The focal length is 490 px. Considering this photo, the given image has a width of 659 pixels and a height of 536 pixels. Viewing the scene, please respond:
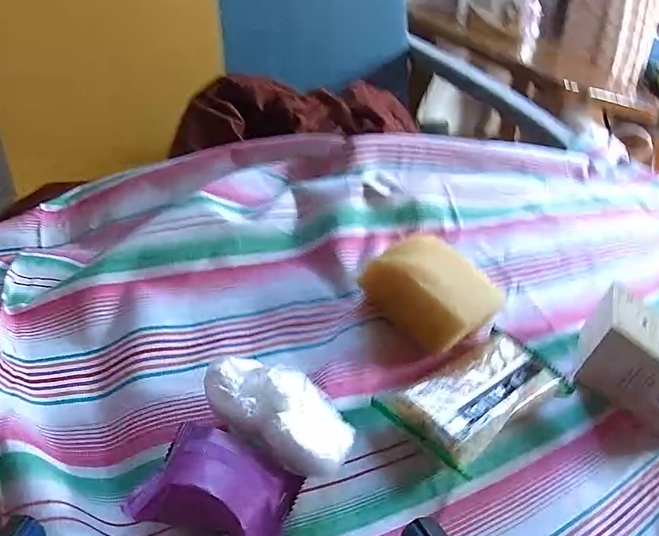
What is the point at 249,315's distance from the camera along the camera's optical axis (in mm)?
272

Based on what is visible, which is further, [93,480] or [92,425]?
[92,425]

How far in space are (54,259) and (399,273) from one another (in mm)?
227

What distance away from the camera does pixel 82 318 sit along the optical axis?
0.250 m

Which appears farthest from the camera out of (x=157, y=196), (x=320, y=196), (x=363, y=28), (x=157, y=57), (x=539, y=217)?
(x=363, y=28)

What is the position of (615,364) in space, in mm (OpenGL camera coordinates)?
(182, -46, -263)

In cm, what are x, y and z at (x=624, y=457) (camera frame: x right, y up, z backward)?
(18.9, -9.9, -24.4)

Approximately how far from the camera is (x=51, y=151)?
69.1cm

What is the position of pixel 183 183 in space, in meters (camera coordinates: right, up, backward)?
(-0.115, 0.071, -0.381)

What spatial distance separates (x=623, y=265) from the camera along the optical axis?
0.403m

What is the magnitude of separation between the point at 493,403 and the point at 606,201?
0.399m

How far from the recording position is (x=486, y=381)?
9.24 inches

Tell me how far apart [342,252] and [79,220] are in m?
0.222

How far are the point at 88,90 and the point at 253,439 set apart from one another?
2.310ft

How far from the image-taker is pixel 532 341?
30.0 cm

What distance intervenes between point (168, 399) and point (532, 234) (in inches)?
12.86

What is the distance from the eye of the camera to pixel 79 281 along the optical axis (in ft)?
0.853

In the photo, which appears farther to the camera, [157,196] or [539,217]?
[539,217]

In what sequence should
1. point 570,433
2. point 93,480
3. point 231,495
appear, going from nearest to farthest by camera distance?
1. point 231,495
2. point 93,480
3. point 570,433

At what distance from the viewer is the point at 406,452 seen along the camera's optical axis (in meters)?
0.222

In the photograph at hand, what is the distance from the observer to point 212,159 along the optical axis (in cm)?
39.5

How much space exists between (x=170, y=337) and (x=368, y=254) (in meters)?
0.141

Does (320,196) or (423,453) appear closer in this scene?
(423,453)
